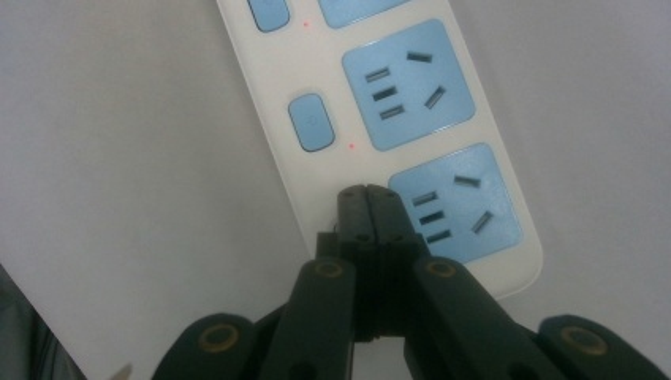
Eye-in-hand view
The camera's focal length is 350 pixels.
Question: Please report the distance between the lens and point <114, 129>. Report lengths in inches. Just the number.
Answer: 5.6

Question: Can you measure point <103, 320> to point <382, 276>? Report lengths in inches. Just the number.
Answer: 5.2

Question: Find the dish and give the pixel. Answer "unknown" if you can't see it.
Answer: unknown

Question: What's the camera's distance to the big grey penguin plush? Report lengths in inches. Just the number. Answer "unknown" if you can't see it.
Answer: unknown

